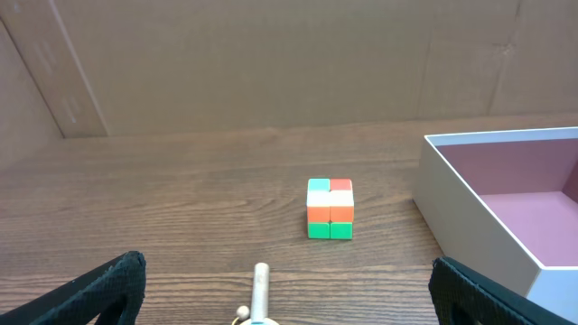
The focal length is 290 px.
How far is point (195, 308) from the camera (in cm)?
26.7
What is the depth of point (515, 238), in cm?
20.0
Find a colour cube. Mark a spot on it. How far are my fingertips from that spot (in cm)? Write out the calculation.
Where the fingertips would meet: at (287, 267), depth ≈ 9.5 cm
Colour cube: at (330, 192), depth ≈ 32.1 cm
Forward = object depth - fingertip depth = 32.1 - 9.5 = 22.6 cm
Right of the fingertips ≈ 4.4 cm
Down from the fingertips ≈ -0.2 cm
Straight-line distance = sqrt(forward^2 + right^2 + down^2) = sqrt(22.6^2 + 4.4^2 + (-0.2)^2) = 23.0 cm
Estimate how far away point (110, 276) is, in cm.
7.7
